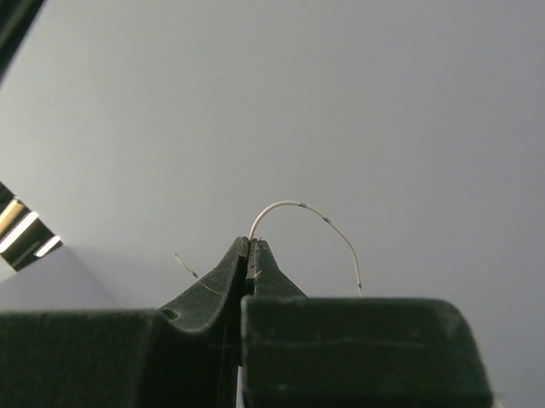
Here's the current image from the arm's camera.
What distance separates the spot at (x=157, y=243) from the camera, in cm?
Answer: roughly 78.8 centimetres
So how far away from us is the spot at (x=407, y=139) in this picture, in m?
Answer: roughly 0.577 metres
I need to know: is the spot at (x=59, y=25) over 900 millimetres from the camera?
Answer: nope
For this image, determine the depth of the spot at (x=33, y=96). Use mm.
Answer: roughly 742 millimetres
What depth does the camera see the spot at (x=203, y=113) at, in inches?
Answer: roughly 25.3 inches
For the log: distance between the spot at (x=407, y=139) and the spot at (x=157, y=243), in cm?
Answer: roughly 53.7 centimetres
